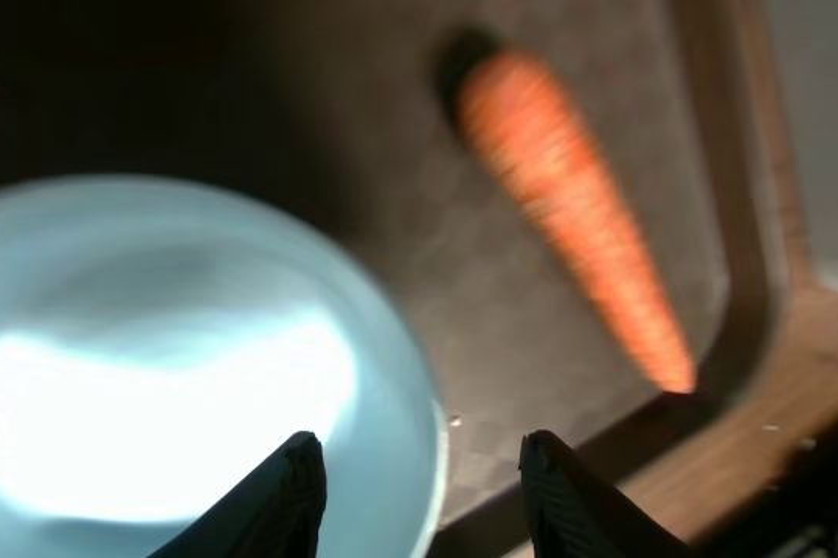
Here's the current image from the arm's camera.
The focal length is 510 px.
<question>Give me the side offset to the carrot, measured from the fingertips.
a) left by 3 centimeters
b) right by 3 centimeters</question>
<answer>b) right by 3 centimeters</answer>
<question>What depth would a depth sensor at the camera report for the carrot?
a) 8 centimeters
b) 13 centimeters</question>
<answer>b) 13 centimeters</answer>
